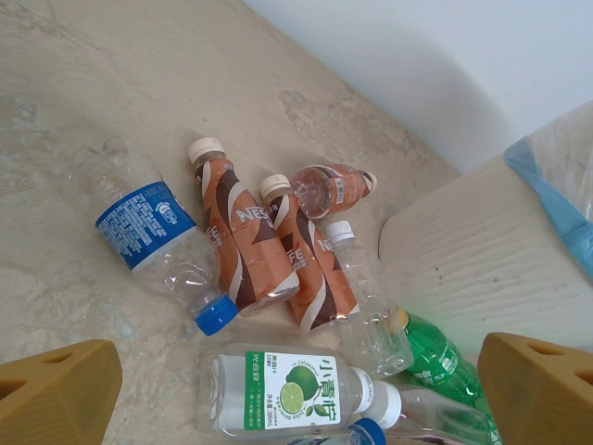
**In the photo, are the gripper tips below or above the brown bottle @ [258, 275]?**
below

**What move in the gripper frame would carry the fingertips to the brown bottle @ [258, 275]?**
1.1 in to the left, 3.5 in down, 6.4 in forward

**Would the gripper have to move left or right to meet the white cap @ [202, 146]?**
left

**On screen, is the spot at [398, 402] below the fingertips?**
yes

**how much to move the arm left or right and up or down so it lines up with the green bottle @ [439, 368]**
6.3 in to the right, 9.8 in down

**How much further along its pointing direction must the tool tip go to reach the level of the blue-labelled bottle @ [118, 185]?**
6.3 in

